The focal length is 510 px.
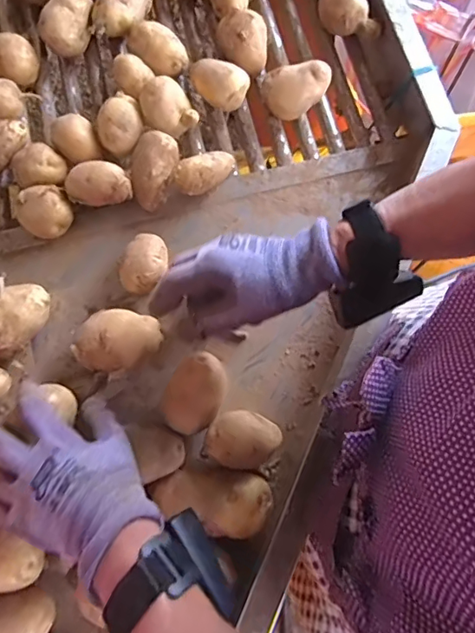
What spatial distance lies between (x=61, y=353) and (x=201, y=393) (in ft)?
0.529

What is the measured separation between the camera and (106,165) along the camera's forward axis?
0.503 meters

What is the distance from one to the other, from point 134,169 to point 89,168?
0.045m

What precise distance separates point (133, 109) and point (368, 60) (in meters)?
0.292

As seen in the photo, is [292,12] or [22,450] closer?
[22,450]

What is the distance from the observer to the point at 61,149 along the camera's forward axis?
0.522 meters

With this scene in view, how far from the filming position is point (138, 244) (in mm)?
504

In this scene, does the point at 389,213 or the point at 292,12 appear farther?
the point at 292,12

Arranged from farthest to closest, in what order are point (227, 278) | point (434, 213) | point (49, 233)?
point (49, 233)
point (227, 278)
point (434, 213)

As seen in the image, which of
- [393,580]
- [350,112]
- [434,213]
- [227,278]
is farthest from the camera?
[350,112]

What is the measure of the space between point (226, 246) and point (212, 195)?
0.172 m

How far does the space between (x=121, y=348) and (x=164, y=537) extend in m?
0.166

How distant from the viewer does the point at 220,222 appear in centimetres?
53.6

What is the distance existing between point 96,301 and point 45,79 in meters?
0.280

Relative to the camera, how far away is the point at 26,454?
417 mm

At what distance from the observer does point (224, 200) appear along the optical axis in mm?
541

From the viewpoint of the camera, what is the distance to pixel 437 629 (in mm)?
237

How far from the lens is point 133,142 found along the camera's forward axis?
20.30 inches

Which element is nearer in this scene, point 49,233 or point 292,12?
point 49,233

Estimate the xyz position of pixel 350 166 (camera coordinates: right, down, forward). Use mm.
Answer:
(127, -175, 549)

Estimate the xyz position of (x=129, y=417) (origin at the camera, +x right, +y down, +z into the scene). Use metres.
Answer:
(-0.102, 0.086, 0.522)

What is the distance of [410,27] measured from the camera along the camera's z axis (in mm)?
515

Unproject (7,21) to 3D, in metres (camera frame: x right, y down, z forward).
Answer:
(-0.283, -0.366, 0.575)
